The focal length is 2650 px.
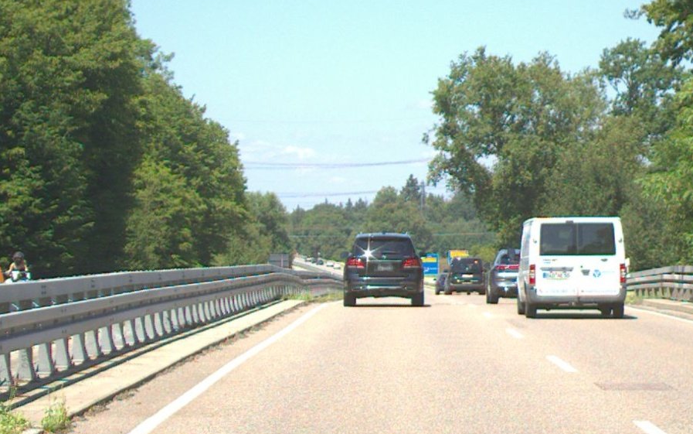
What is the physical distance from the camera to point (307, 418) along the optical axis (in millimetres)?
19197

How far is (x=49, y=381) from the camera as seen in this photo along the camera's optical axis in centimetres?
2229

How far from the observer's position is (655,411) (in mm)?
19764

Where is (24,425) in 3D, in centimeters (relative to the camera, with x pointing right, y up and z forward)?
(-208, -134, 1713)

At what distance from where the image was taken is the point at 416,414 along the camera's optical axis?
63.7 ft

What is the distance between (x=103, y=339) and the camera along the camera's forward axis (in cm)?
2841

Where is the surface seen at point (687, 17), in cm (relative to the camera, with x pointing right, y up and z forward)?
(940, 546, 7293)

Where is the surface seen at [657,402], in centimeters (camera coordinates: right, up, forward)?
(246, -146, 2086)

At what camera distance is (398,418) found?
19.2 m

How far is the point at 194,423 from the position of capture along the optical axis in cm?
1854

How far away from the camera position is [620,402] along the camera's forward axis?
68.6 feet

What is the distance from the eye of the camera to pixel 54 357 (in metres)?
24.4
